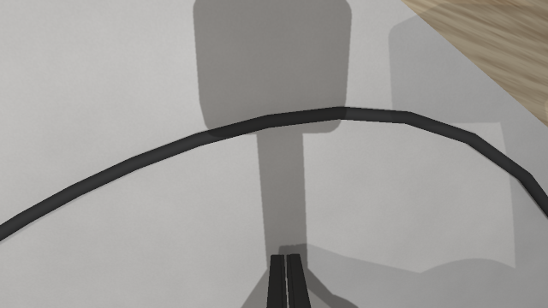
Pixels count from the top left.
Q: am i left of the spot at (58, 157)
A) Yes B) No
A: B
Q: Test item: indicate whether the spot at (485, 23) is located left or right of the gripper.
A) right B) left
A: A
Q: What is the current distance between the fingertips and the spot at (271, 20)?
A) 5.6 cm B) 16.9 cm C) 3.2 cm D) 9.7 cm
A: D
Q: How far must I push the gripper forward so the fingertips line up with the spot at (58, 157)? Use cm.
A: 1.0 cm.
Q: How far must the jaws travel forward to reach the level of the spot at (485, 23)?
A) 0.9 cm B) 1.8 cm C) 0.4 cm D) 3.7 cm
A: D
